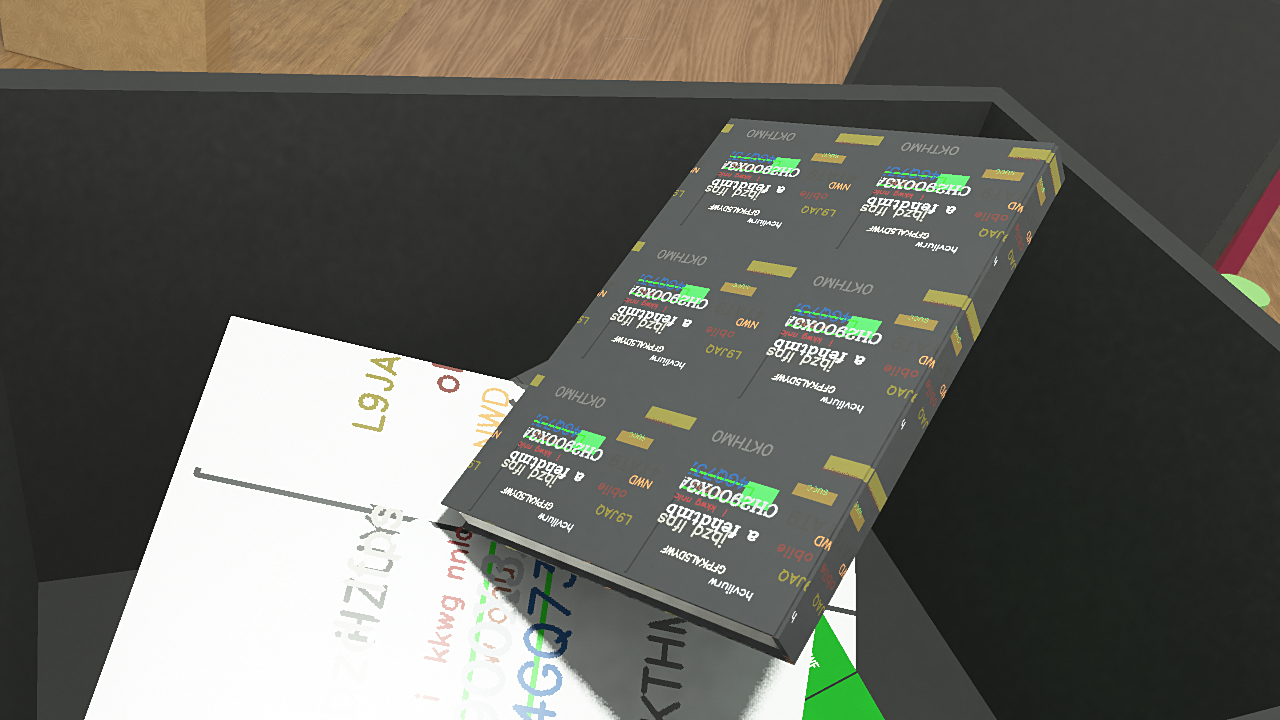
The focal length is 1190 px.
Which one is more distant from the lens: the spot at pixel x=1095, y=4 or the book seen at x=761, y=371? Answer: The spot at pixel x=1095, y=4 is more distant.
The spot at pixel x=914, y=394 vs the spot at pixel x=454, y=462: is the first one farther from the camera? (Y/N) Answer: N.
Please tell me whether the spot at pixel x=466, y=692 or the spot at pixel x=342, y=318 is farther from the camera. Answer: I'd go with the spot at pixel x=342, y=318.
